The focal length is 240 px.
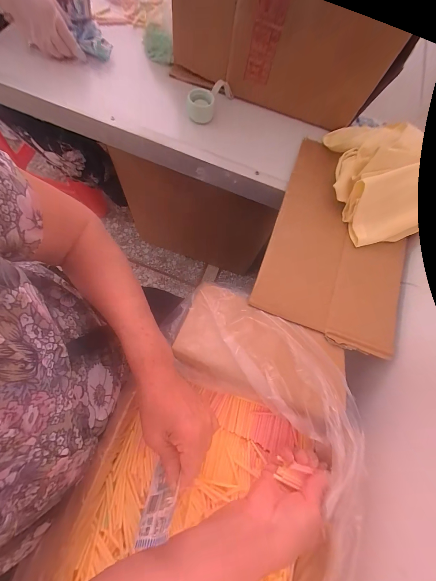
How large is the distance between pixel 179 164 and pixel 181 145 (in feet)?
0.104

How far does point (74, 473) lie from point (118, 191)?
782mm

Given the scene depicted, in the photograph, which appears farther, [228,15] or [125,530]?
[228,15]

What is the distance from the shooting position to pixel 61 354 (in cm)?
22.1

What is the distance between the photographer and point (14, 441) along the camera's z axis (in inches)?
7.33

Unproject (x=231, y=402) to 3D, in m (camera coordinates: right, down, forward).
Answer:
(0.020, 0.171, 0.360)

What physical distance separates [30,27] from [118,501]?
0.782m

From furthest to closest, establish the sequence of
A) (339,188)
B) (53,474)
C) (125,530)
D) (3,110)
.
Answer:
(3,110), (339,188), (125,530), (53,474)

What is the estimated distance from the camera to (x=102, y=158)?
669 millimetres

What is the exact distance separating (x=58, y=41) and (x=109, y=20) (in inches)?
5.15

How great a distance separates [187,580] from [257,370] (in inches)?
7.79

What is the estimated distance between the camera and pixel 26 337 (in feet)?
0.647

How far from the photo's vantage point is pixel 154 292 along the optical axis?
478 mm

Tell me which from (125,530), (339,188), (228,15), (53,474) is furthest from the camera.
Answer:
(228,15)

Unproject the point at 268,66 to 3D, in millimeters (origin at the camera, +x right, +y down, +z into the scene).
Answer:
(91, -403, 422)

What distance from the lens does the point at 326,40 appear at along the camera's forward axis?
0.433 meters

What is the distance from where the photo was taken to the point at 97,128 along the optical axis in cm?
44.8

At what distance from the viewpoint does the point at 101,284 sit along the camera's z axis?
0.284 m

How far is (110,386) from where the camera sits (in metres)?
0.311

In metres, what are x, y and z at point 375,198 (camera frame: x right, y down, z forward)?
(0.249, -0.146, 0.371)

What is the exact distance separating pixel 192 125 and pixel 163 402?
503mm

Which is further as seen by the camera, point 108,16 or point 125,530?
point 108,16

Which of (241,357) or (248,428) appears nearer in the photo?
(241,357)
